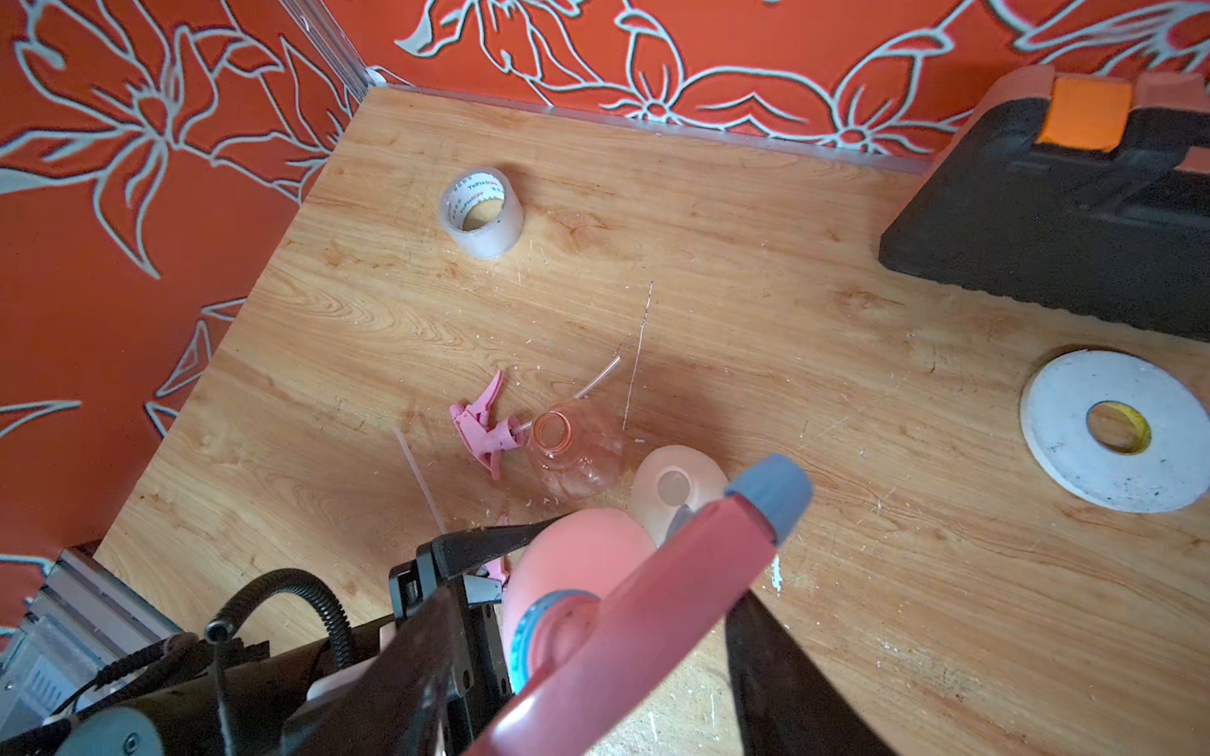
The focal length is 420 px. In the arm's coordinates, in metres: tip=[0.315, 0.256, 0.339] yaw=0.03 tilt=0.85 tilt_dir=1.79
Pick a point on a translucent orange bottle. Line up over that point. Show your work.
Translucent orange bottle: pixel (573, 447)
Going straight down, the gripper lands at: (594, 610)
Error right in the picture ≈ -0.060 m
Error up in the picture ≈ 0.076 m
Picture right, in the arm's axes = (cos(yaw), sin(yaw)) = (cos(0.03), sin(0.03)) = (1.000, 0.030)
Picture up, in the arm's axes = (-sin(yaw), cos(yaw)) = (-0.030, 1.000)
Move = error right * picture right + error up * picture up = -0.060 * (1.000, 0.030) + 0.076 * (-0.030, 1.000) = (-0.062, 0.074) m
New position = tip + move = (0.315, 0.256) + (-0.062, 0.074) = (0.253, 0.330) m
Length of the move = sqrt((-0.062)^2 + 0.074^2) = 0.097 m
Lined up before moving (within 0.02 m)? 0.097 >= 0.02, so no
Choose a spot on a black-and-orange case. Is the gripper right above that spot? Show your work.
Black-and-orange case: pixel (1056, 211)
Going straight down, the gripper lands at: (594, 610)
Error right in the picture ≈ 0.273 m
Error up in the picture ≈ 0.206 m
Picture right, in the arm's axes = (cos(yaw), sin(yaw)) = (cos(0.03), sin(0.03)) = (1.000, 0.030)
Picture up, in the arm's axes = (-sin(yaw), cos(yaw)) = (-0.030, 1.000)
Move = error right * picture right + error up * picture up = 0.273 * (1.000, 0.030) + 0.206 * (-0.030, 1.000) = (0.267, 0.214) m
New position = tip + move = (0.315, 0.256) + (0.267, 0.214) = (0.582, 0.470) m
Length of the move = sqrt(0.267^2 + 0.214^2) = 0.342 m
Lined up (within 0.02 m)? 0.342 >= 0.02, so no
